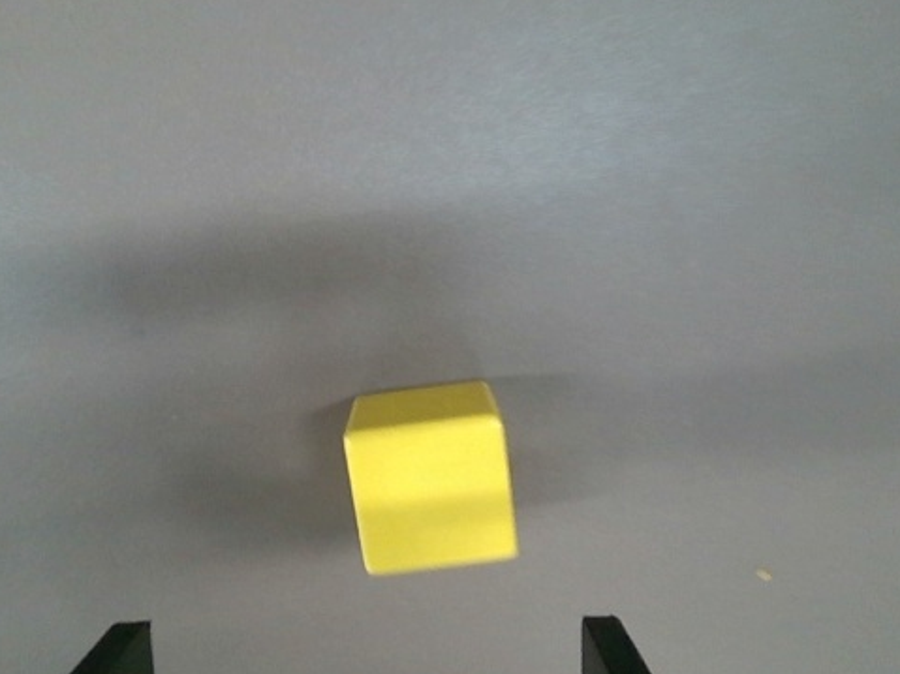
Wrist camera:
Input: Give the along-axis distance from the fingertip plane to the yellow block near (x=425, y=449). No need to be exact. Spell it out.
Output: Seven centimetres
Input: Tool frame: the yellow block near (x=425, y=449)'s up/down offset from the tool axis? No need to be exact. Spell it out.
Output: Up: three centimetres
